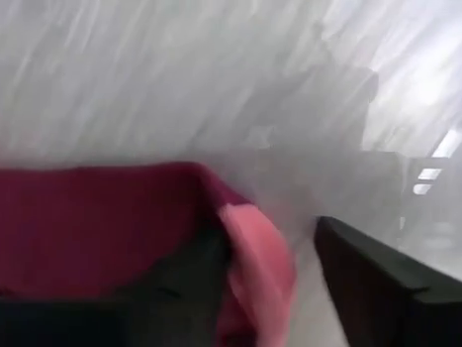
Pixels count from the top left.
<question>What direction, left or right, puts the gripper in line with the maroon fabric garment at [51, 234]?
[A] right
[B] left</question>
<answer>[B] left</answer>
